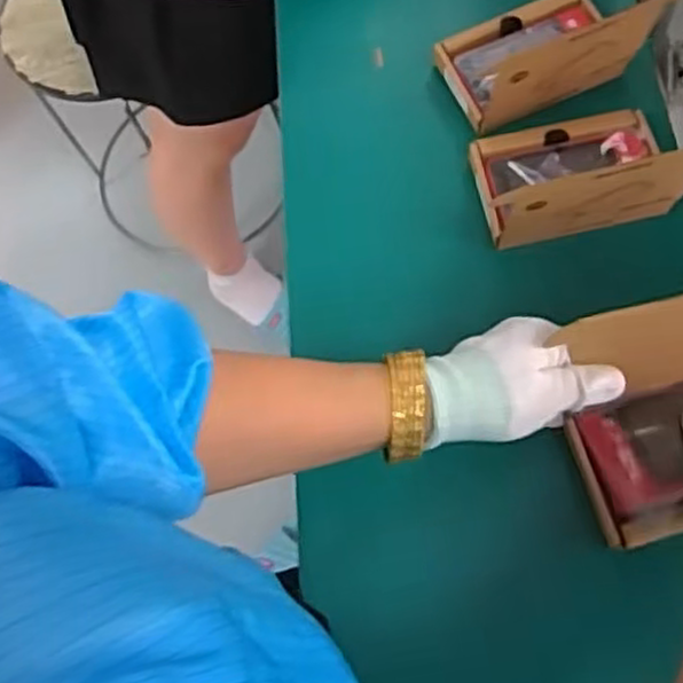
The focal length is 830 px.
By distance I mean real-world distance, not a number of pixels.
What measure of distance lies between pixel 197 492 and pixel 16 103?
1.598 metres

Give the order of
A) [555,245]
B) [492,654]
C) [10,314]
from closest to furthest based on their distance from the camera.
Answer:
[10,314]
[492,654]
[555,245]

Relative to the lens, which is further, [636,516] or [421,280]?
[421,280]

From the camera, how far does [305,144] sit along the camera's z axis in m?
0.673

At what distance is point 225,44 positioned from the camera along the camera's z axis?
82.2 centimetres

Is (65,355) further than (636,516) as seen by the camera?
No

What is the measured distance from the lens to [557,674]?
485mm

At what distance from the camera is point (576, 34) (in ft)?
1.682

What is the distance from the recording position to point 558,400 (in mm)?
469

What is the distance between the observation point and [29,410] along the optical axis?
1.088 feet

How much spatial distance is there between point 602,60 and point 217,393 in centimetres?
37.6

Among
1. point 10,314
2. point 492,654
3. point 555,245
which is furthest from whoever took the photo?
point 555,245

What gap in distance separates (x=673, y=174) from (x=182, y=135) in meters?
0.730

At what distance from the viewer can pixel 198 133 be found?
3.446 feet

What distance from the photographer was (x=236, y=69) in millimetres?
852

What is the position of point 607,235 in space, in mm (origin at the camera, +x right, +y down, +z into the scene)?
(197, -79, 592)

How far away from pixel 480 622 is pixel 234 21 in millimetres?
586

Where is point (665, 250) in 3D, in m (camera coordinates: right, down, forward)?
(0.236, -0.067, 0.583)

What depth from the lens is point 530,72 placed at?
0.536 metres

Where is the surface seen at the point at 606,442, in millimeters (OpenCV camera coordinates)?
(167, 61, 525)

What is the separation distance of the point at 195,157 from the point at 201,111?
0.568 feet

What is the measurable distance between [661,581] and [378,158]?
1.184 feet

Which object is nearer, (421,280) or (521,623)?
(521,623)
